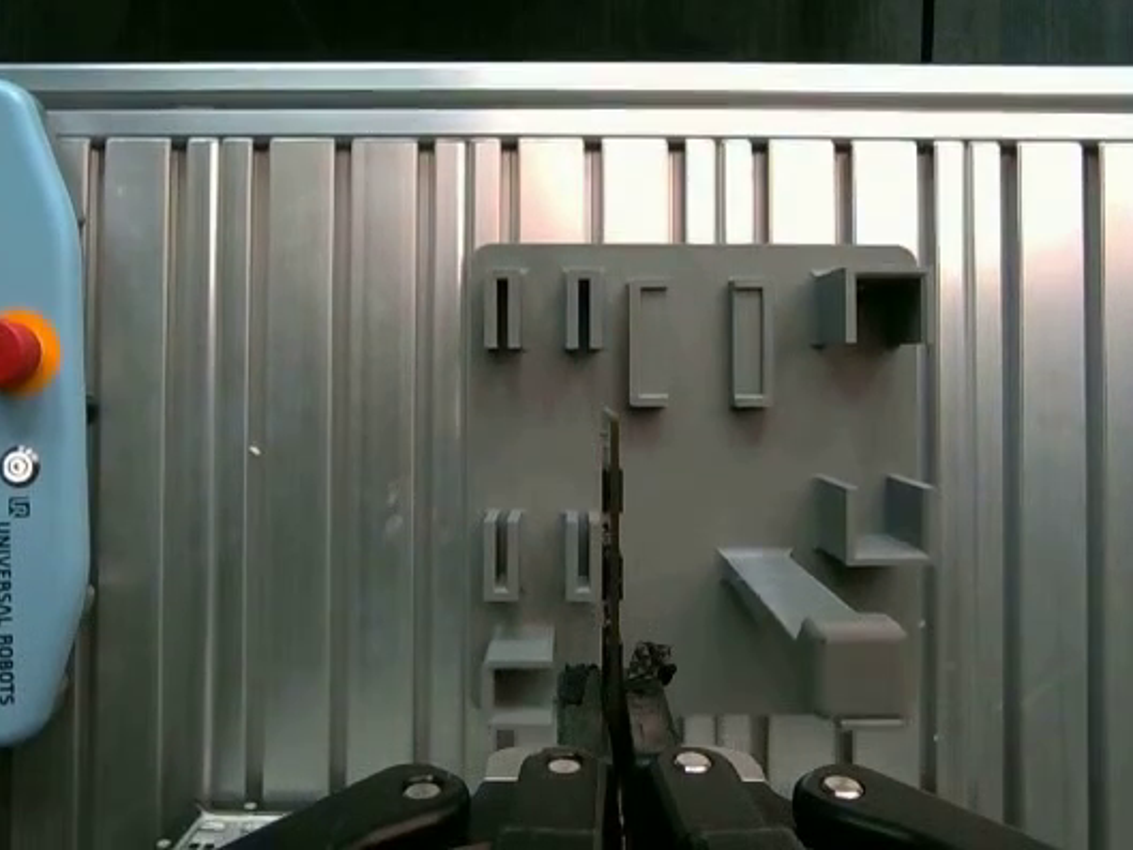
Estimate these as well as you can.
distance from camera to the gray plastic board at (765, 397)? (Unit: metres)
0.380 m.
